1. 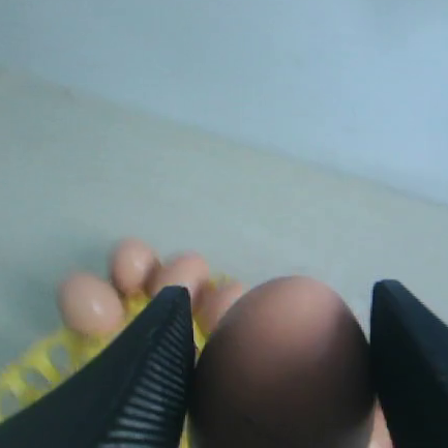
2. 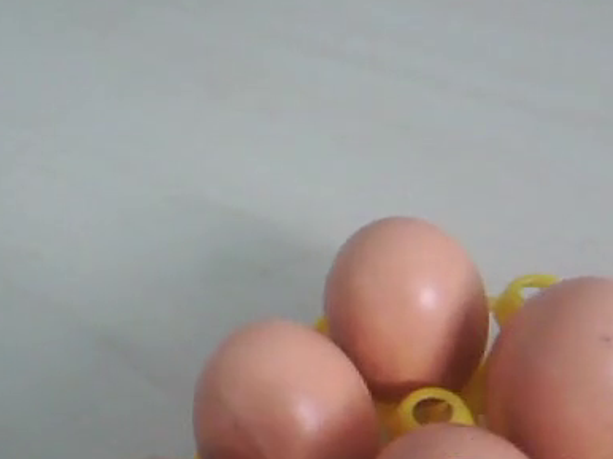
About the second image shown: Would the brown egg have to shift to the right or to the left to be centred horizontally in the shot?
left
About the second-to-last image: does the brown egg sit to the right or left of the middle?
left
